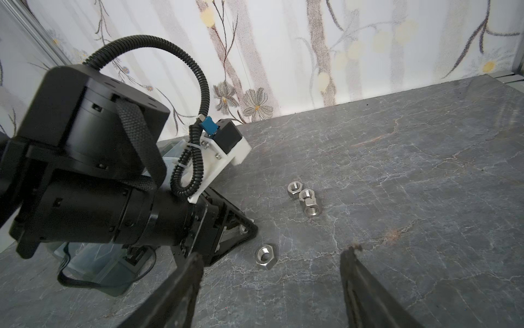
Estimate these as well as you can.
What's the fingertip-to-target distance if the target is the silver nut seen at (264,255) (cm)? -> 16
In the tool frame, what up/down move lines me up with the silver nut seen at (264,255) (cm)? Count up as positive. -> -13
